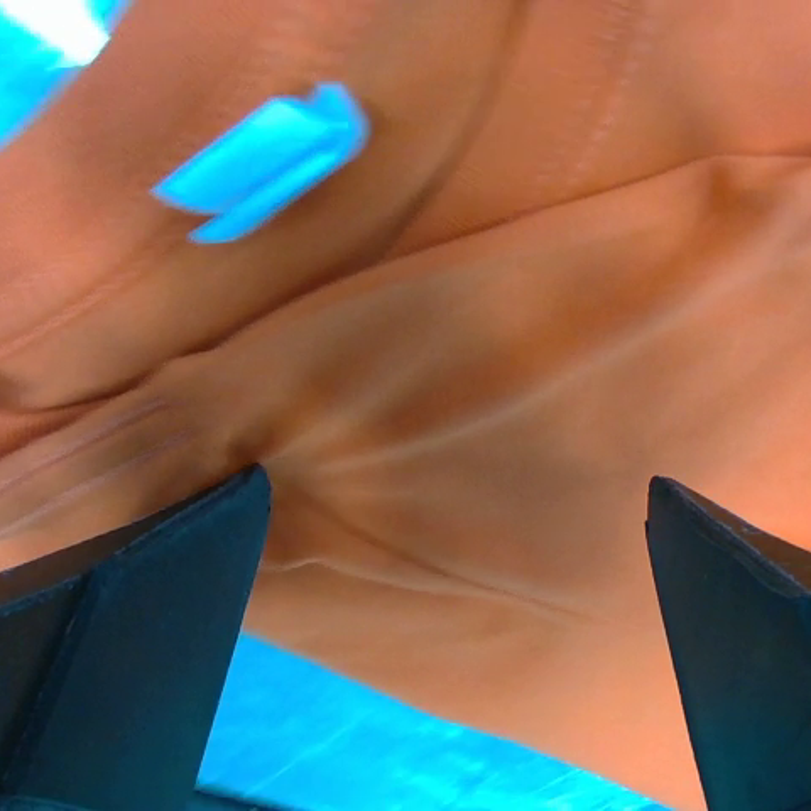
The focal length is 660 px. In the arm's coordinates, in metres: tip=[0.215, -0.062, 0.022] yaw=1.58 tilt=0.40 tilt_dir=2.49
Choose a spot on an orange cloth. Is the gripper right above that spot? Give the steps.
Orange cloth: at (691, 240)
Spot straight below the gripper: (441, 450)
Gap right in the image ≈ 0.055 m
Gap up in the image ≈ 0.048 m
Image right, in the arm's axes = (cos(yaw), sin(yaw)) = (cos(1.58), sin(1.58)) = (-0.009, 1.000)
Image up, in the arm's axes = (-sin(yaw), cos(yaw)) = (-1.000, -0.009)
Move = gap right · image right + gap up · image up = 0.055 · (-0.009, 1.000) + 0.048 · (-1.000, -0.009) = (-0.048, 0.055) m
Goal = tip + move = (0.215, -0.062) + (-0.048, 0.055) = (0.167, -0.007) m
Length of the move = √((-0.048)² + 0.055²) = 0.073 m
Lined up (within 0.02 m)? 0.073 ≥ 0.02, so no
